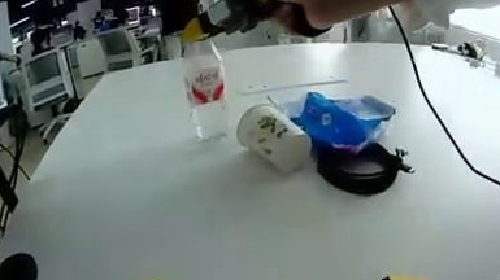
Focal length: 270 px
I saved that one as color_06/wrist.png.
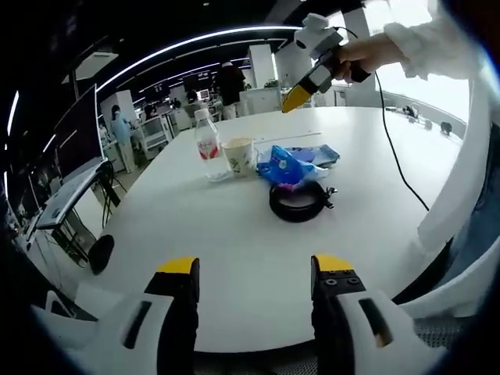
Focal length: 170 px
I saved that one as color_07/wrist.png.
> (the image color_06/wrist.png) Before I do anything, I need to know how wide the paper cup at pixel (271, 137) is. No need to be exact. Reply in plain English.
The physical width of the paper cup at pixel (271, 137) comes out to 2 inches.
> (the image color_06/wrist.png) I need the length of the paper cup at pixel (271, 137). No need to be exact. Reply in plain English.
The estimated length of the paper cup at pixel (271, 137) is 4 inches.
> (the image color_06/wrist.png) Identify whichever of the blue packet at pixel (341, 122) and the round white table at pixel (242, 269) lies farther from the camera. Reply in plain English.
Seen from the camera, of the blue packet at pixel (341, 122) and the round white table at pixel (242, 269) the further one is the blue packet.
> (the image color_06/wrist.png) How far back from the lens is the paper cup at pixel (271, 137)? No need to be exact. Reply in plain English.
The camera is separated from the paper cup at pixel (271, 137) by 13 inches.
